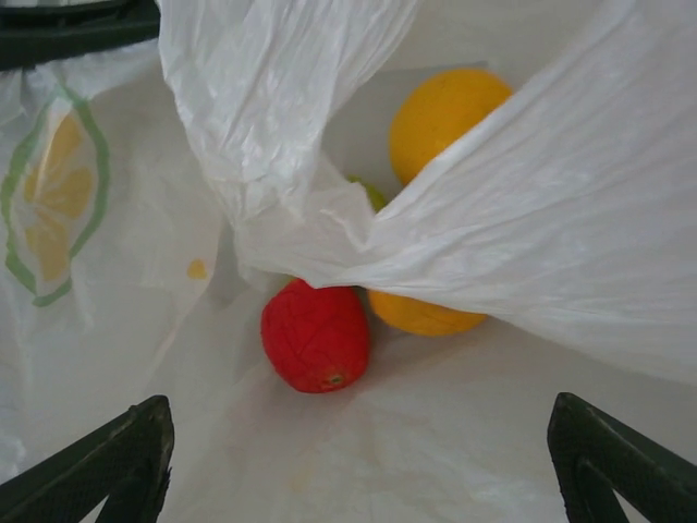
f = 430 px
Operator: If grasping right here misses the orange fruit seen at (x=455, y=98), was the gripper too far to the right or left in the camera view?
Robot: left
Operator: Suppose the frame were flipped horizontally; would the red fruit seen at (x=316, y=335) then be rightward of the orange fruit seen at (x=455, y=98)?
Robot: yes
